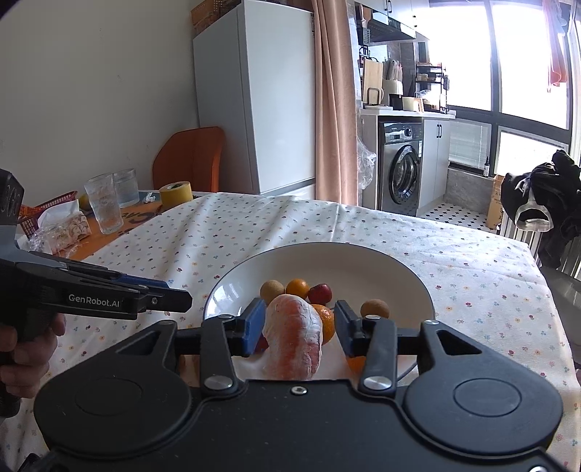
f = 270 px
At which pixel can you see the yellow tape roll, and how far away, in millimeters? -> 176,193, 588 mm
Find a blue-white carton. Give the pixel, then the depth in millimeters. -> no blue-white carton visible
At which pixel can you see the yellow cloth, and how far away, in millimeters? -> yellow cloth not found
